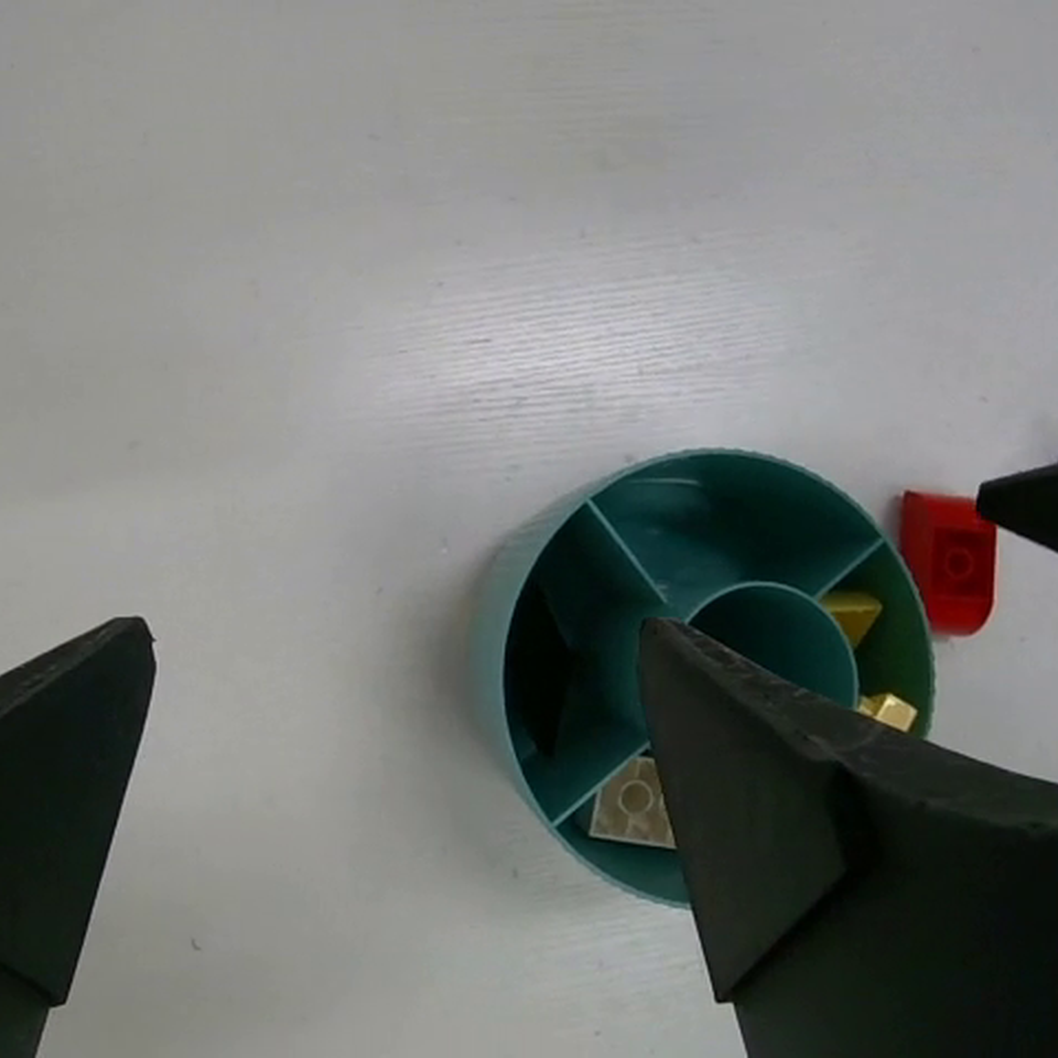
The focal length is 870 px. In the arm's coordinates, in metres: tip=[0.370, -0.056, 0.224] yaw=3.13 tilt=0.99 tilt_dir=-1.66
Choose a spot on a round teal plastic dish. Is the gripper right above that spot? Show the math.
Round teal plastic dish: pixel (721, 541)
Spot straight below the gripper: (354, 629)
Error right in the picture ≈ 0.149 m
Error up in the picture ≈ 0.035 m
Picture right, in the arm's axes = (cos(yaw), sin(yaw)) = (cos(3.13), sin(3.13)) = (-1.000, 0.012)
Picture up, in the arm's axes = (-sin(yaw), cos(yaw)) = (-0.012, -1.000)
Move = error right · picture right + error up · picture up = 0.149 · (-1.000, 0.012) + 0.035 · (-0.012, -1.000) = (-0.149, -0.033) m
Goal = tip + move = (0.370, -0.056) + (-0.149, -0.033) = (0.221, -0.089) m
Distance to move = √((-0.149)² + (-0.033)²) = 0.153 m
Lined up (within 0.02 m)? 0.153 ≥ 0.02, so no
